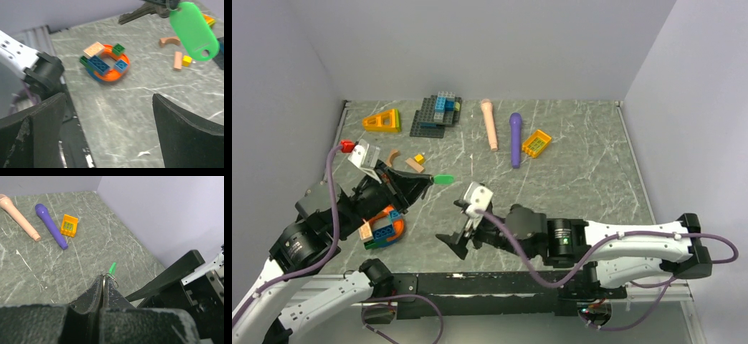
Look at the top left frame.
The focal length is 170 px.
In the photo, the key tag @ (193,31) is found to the right of the gripper.
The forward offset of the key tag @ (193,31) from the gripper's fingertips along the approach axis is 2 cm.
